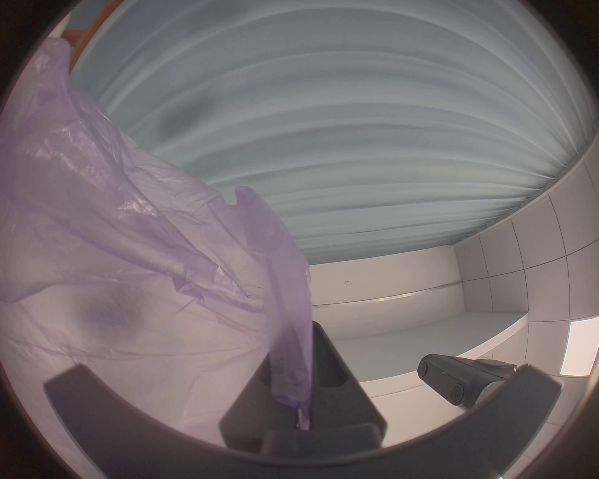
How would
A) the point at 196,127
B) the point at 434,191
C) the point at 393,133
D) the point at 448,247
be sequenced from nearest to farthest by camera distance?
the point at 196,127, the point at 393,133, the point at 434,191, the point at 448,247

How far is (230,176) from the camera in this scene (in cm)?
53.5

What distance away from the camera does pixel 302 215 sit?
35.86 inches

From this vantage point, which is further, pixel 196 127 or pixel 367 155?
pixel 367 155

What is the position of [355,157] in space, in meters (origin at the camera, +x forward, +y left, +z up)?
(0.483, -0.185, 0.274)

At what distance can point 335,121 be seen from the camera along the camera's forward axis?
43.5 cm

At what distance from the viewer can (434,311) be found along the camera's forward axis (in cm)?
180.4

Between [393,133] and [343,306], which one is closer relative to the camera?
[393,133]

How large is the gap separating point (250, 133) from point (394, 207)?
2.716 feet

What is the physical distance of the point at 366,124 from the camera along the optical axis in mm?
427

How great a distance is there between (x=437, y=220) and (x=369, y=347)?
150.8 centimetres

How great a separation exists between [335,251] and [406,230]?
78.8 cm

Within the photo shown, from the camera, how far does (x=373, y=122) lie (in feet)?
1.37

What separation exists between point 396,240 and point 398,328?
4.475 feet

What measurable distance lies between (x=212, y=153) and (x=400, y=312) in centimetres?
261.4

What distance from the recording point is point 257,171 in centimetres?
52.3

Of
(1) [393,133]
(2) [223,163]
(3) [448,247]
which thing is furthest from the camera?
(3) [448,247]

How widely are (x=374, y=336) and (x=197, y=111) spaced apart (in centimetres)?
261.0

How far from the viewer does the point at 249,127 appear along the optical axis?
43.4cm

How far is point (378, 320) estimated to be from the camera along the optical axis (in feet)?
6.44

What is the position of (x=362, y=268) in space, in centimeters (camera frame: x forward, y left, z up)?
(214.9, -87.7, -41.1)

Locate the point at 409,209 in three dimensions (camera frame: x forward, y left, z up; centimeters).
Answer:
(88.0, -68.7, 18.9)

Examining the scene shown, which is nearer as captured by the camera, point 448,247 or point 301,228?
point 301,228
